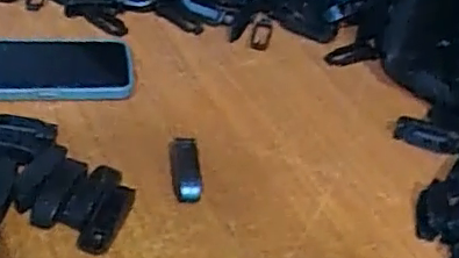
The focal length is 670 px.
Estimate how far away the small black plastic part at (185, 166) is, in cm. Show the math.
Endpoints: (180, 137), (190, 203)
Physical size ~ 4.6 cm
Size in the image = sqrt((190 - 180)**2 + (203 - 137)**2) = 67 px
Distance from the camera = focal length * physical size / size in the image = 670 * 4.6 / 67 = 46.0 cm
